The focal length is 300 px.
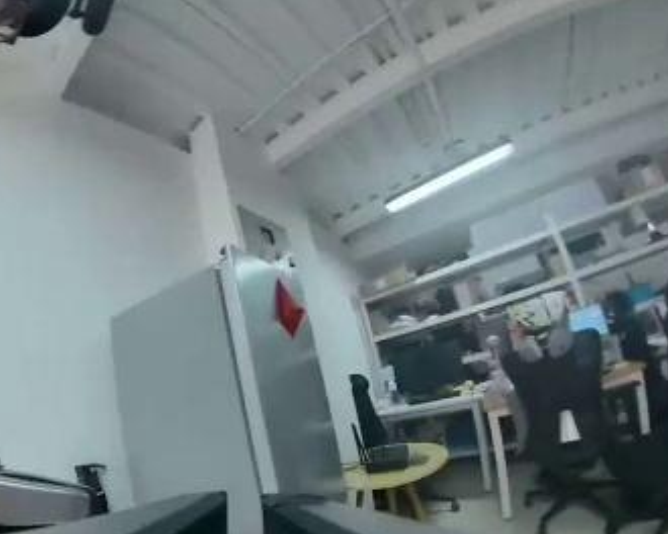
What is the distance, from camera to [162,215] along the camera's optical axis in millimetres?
1443

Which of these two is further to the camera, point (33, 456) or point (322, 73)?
point (322, 73)

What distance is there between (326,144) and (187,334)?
89.52 inches

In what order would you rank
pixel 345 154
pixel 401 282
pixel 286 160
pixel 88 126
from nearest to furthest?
pixel 88 126, pixel 286 160, pixel 345 154, pixel 401 282

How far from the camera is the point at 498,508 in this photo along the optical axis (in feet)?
5.420

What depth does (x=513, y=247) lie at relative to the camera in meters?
2.814

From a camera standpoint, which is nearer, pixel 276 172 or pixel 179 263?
pixel 179 263

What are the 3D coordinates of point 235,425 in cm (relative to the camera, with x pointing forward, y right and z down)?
(61.4, -21.5, 36.4)

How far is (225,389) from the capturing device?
649mm

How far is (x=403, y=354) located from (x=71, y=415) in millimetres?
2646

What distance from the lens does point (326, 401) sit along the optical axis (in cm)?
100.1

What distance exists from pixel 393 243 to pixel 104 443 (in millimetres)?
3567

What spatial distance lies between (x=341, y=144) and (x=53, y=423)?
2.735 m

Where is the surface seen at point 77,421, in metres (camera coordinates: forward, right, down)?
(0.652, -0.795, 0.463)

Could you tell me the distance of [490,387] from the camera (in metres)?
2.316

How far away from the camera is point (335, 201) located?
345.8 centimetres

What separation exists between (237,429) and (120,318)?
1.891 feet

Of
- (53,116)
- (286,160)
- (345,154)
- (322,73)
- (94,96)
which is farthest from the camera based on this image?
(345,154)

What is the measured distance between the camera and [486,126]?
2.914 m

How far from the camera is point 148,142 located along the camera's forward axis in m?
1.595

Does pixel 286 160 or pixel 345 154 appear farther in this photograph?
pixel 345 154

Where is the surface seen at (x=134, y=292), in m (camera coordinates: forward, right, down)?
(1.088, -0.812, 0.073)

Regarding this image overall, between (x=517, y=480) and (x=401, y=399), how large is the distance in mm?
1192
